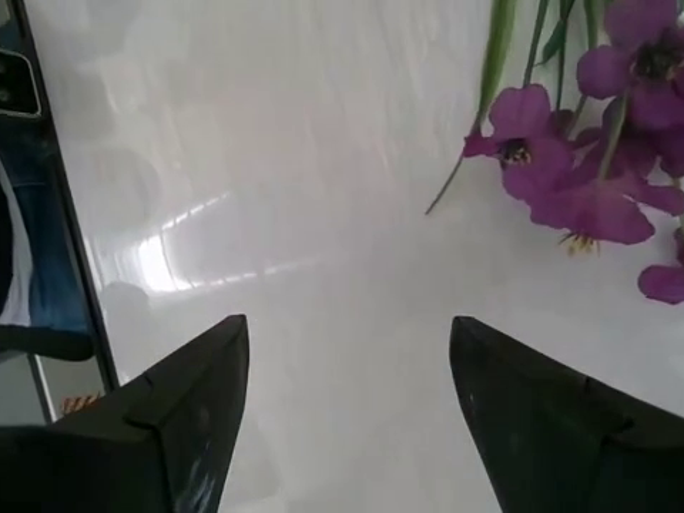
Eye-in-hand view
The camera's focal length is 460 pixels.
If you measured straight from the surface at <413, 235> to the surface at <613, 319> with a ruler, what would you get, in millimeters?

approx 85 mm

What distance is there between the surface at <258, 384> and the surface at <478, 174>, in millimeters?

Around 162 mm.

So which is further, the surface at <388, 107> or the surface at <140, 184>?

The surface at <140, 184> is the more distant one.

Guess how far the surface at <545, 409> is from the lens. (in millimeters)

The depth is 72 mm.

Please report the distance between the lens and the surface at <258, 384>. (in millimeters)

Somewhere near 259 mm.

How far does the camera sit from the surface at <413, 235>, in millimeters?

213 mm, roughly.

Distance of the surface at <478, 174> from the lens, in millimeters?

Roughly 198 mm from the viewpoint.

